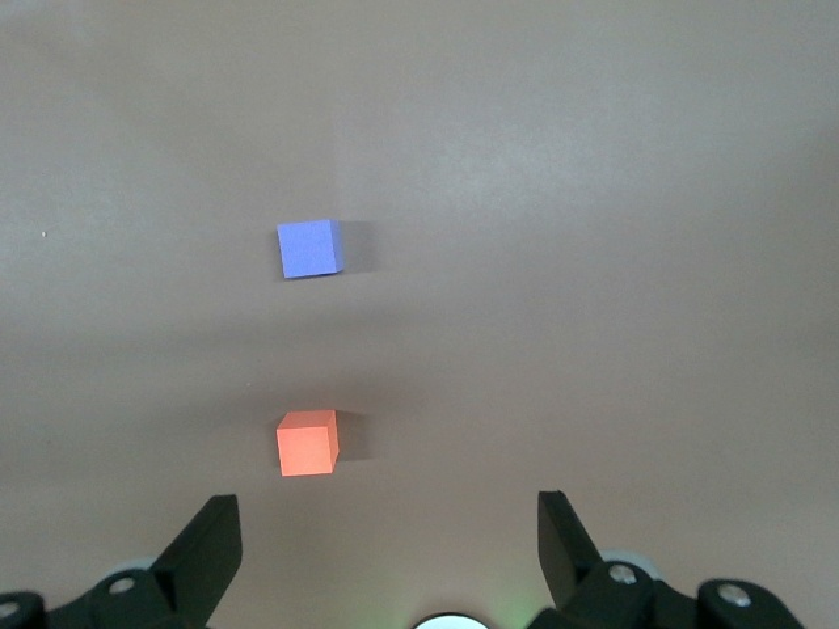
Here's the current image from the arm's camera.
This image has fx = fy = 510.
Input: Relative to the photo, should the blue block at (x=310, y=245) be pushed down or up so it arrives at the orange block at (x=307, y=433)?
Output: Down.
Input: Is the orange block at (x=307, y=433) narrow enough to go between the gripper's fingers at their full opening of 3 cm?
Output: No.
